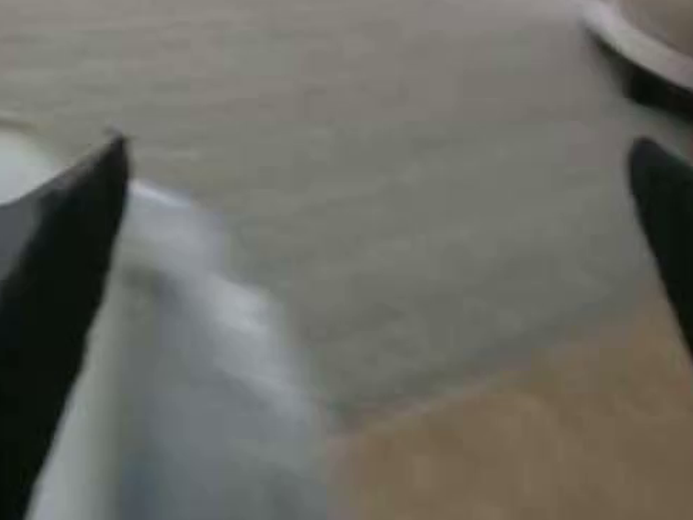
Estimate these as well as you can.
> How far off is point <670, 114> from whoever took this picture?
124.2 centimetres, roughly.
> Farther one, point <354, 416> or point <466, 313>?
I'd go with point <466, 313>.
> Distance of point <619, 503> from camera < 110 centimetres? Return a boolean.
True
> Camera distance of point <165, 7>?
I'd estimate 118.9 centimetres.
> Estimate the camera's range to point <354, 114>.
Around 105.3 centimetres.
